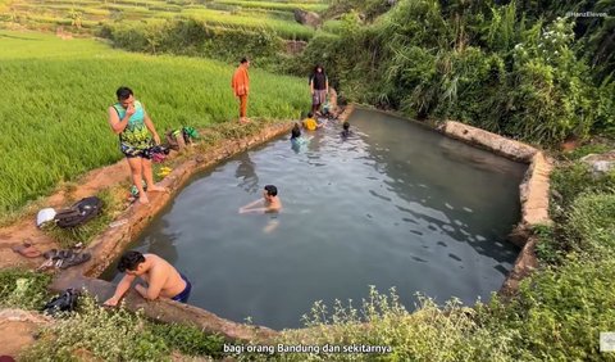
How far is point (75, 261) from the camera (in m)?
4.896
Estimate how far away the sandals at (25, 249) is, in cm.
502.9
